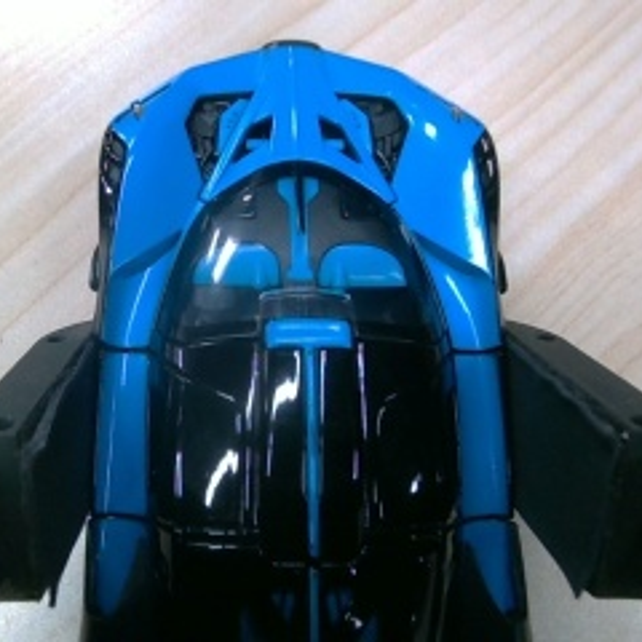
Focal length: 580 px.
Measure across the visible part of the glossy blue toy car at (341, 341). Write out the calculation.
Actual size ≈ 5.6 cm
Endpoints: (100, 341), (501, 341)
Apparent size = 501 - 100 = 401 px
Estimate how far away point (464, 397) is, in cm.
7.8
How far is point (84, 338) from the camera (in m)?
0.084
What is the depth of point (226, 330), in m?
0.077
